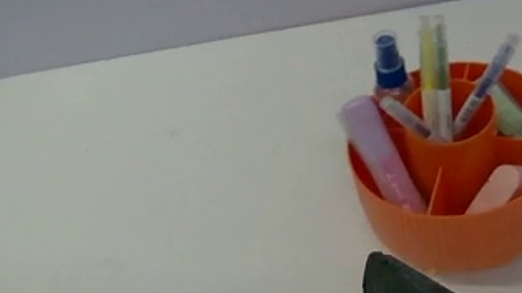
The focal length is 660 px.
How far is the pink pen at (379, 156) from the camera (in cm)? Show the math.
Real size ≈ 8.7 cm
Opposite edges: (351, 100), (406, 209)
Apparent size = √((406 − 351)² + (209 − 100)²) = 122 px
Distance from the camera = focal length × real size ÷ apparent size = 660 × 8.7 ÷ 122 = 47.1 cm
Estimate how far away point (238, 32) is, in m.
0.776
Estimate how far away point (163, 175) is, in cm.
66.6
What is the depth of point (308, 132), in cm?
63.4
